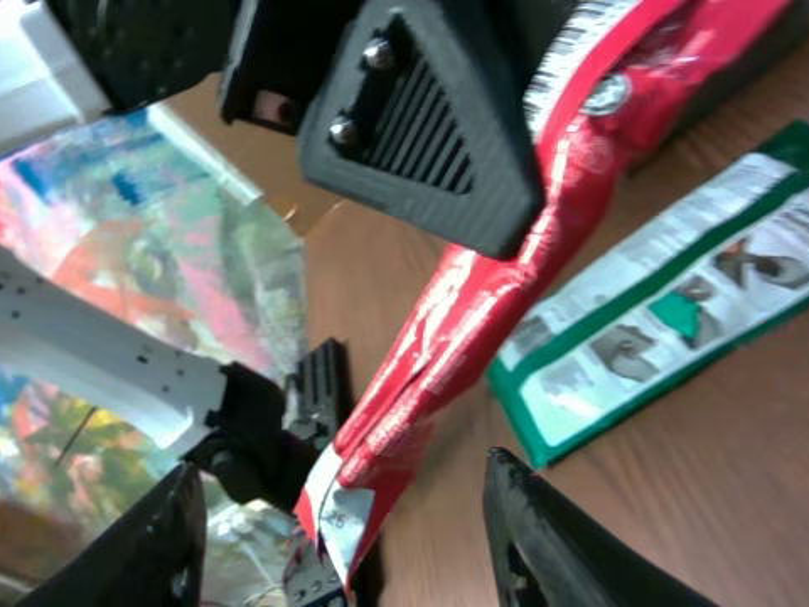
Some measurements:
Relative to the package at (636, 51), the white-green pack in camera depth is farther.
In this photo, the way the white-green pack must go, left or right, to reach the package is left.
